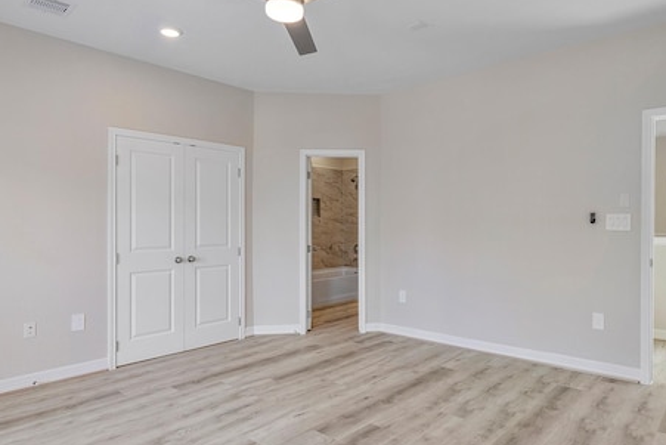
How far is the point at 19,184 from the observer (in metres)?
3.52

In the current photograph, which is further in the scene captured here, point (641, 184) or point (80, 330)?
point (80, 330)

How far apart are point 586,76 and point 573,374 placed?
8.01 ft

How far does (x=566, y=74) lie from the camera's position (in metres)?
3.64

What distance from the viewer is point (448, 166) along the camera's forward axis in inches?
177

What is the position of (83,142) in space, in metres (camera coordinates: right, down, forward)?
(-2.04, -0.66, 3.83)

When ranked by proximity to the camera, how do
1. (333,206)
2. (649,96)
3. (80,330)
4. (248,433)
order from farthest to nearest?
(333,206)
(80,330)
(649,96)
(248,433)

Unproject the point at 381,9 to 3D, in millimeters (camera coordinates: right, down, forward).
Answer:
(345, -1467, 3059)

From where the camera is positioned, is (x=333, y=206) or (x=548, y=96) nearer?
(x=548, y=96)

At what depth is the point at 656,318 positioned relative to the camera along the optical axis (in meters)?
4.51

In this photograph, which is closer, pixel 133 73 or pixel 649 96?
pixel 649 96

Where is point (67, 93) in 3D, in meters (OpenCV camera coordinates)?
(-2.11, -1.03, 3.75)

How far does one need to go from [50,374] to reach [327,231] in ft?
17.6

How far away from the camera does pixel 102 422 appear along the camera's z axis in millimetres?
2897

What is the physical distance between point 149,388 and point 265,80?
3033 mm

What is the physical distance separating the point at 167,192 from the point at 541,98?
3.52m

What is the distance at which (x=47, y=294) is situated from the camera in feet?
12.0

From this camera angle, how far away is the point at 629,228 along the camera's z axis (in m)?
3.29

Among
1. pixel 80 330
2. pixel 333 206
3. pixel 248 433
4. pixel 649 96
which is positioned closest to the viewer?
pixel 248 433

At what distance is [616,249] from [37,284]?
14.9 feet

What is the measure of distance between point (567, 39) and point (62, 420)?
4.54 meters

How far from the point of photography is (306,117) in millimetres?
5033

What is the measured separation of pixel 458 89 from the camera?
439cm
